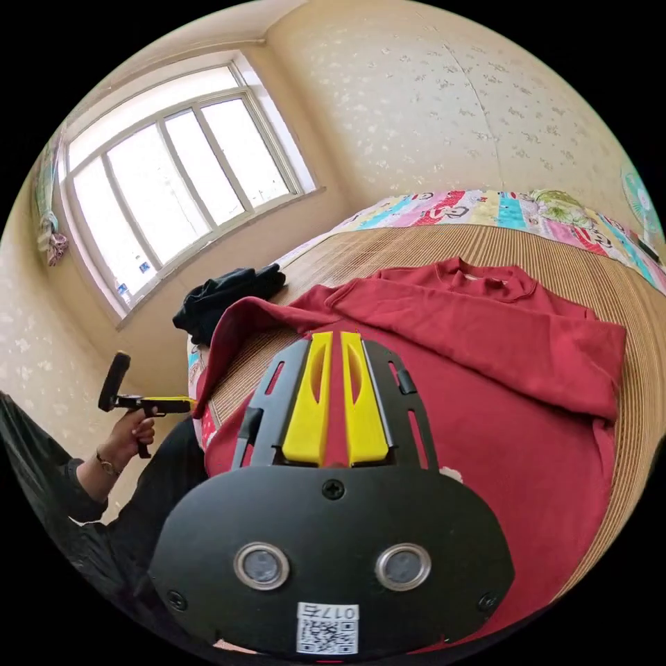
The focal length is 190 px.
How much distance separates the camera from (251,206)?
123.1 cm

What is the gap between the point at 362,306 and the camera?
0.33 meters

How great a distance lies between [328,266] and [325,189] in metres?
1.29

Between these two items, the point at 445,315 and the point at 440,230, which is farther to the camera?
the point at 440,230

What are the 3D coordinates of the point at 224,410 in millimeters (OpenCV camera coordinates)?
(-191, 120, 298)

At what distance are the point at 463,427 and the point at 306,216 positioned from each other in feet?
5.43

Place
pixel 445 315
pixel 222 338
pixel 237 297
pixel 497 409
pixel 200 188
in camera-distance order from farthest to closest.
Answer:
pixel 200 188, pixel 237 297, pixel 222 338, pixel 445 315, pixel 497 409

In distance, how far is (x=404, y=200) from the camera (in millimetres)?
1033

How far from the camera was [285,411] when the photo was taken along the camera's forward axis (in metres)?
0.07

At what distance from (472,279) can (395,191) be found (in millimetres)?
1357

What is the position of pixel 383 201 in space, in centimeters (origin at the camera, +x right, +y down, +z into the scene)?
(36.7, -102.2, 119.4)

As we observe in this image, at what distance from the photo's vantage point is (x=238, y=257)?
117.6 cm

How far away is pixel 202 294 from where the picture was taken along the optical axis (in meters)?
0.45

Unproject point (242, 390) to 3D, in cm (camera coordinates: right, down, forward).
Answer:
(-16.3, 8.7, 32.0)

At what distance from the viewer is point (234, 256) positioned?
1.16 meters

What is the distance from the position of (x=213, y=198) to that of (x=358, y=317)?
154.1 centimetres

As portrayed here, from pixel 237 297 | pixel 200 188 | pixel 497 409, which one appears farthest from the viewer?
pixel 200 188

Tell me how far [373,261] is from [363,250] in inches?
4.71

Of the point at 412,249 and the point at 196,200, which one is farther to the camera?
the point at 196,200

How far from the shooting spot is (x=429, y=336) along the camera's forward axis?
23.7 centimetres

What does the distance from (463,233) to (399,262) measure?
250 millimetres

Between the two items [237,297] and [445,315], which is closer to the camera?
[445,315]

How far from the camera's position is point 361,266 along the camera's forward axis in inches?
19.91
